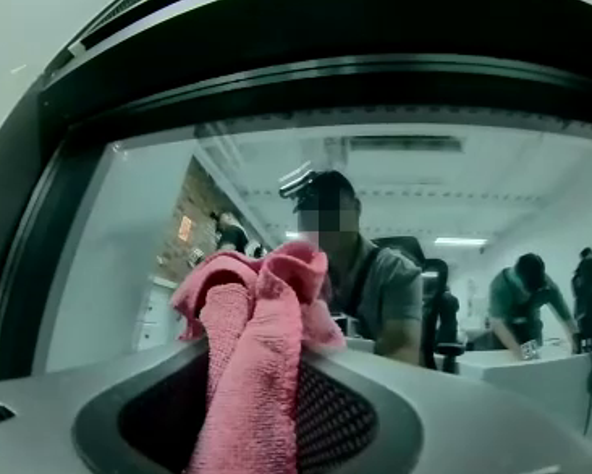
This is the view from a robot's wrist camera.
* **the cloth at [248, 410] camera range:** 73 mm
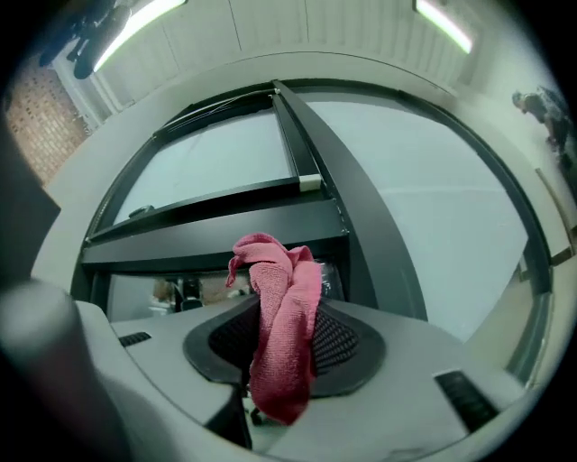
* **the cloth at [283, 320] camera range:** 88 mm
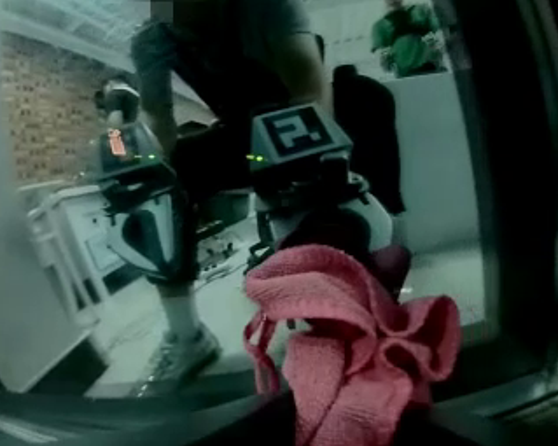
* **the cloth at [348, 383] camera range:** 77 mm
